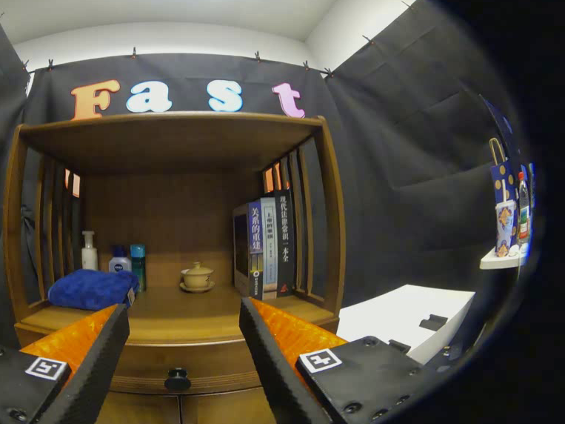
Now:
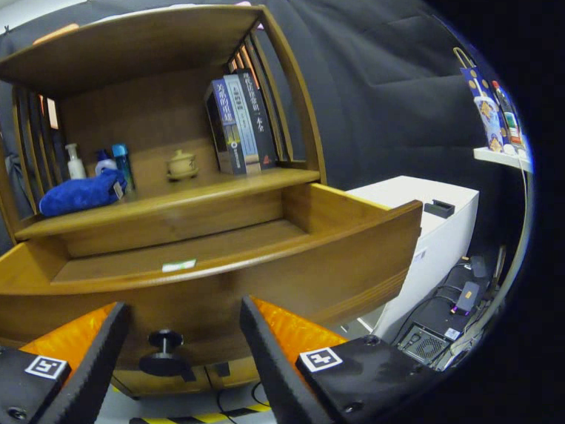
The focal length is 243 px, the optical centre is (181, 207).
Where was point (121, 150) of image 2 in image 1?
[139, 252]
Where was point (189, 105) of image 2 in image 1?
[216, 213]
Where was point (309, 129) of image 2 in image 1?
[335, 277]
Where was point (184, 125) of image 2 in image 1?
[206, 233]
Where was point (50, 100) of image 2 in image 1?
[76, 176]
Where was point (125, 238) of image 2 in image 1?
hidden
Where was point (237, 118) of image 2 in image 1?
[265, 247]
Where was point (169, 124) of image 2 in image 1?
[191, 230]
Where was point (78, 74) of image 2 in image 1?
[112, 160]
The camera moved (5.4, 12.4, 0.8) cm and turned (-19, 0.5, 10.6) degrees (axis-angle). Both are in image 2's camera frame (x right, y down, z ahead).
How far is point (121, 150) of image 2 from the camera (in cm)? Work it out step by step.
Same point in image 1: (139, 252)
Lens distortion: too large to triangulate
Estimated depth ≈ 65.3 cm
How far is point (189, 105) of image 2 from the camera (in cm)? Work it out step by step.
Same point in image 1: (216, 213)
Lens distortion: too large to triangulate
Estimated depth ≈ 69.0 cm
